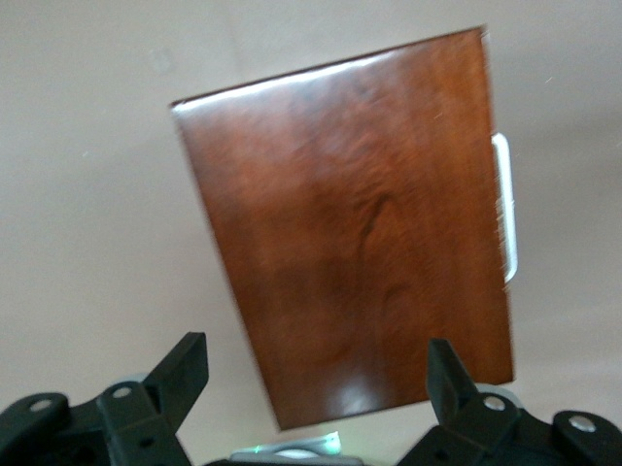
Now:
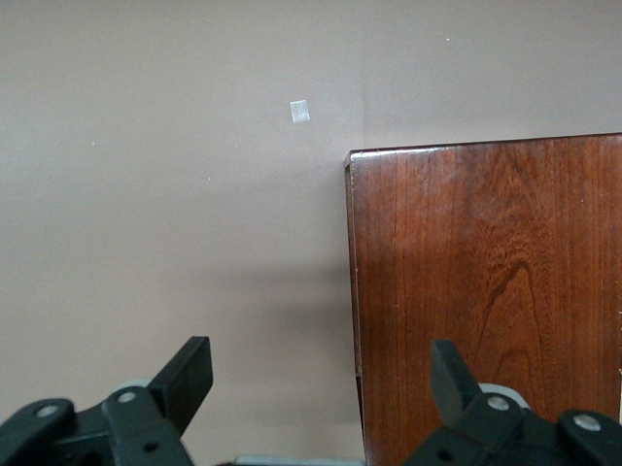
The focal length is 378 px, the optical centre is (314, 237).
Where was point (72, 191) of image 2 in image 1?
out of view
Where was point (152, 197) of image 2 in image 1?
[30, 184]
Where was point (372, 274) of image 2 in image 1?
[229, 234]
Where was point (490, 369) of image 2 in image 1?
[375, 310]
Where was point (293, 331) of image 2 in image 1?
[214, 295]
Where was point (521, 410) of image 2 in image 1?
on the gripper
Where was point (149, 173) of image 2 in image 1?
[18, 158]
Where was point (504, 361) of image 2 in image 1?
[388, 299]
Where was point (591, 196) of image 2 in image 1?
[448, 109]
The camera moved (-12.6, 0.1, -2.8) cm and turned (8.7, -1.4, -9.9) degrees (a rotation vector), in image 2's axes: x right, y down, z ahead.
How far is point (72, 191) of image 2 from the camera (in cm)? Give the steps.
In image 1: out of view, so can't triangulate
Depth by eye ≈ 56.9 cm
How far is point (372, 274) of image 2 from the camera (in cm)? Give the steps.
In image 1: (229, 234)
Lens distortion: small
Without the rotation = (229, 234) rotated by (-8.7, 1.4, 9.9) degrees = (235, 277)
Shift in x = 235 - 372 = -137 px
Pixels from centre = 235 - 314 = -79 px
Depth = (focal length × move right - pixels from centre × move ahead) / shift = (378 × (-12.6) - (-79) × (-2.8)) / (-137) = (-4762.8 - 221.2) / (-137) = -4984 / (-137) = 36.4 cm
